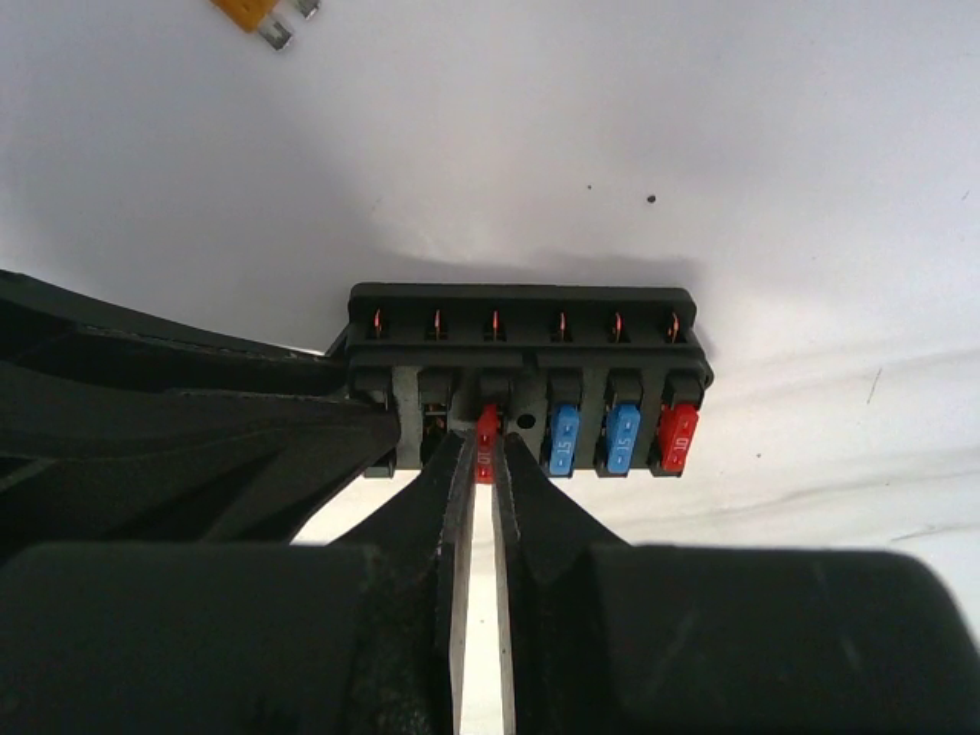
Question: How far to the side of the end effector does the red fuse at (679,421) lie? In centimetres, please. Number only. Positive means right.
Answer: 5.1

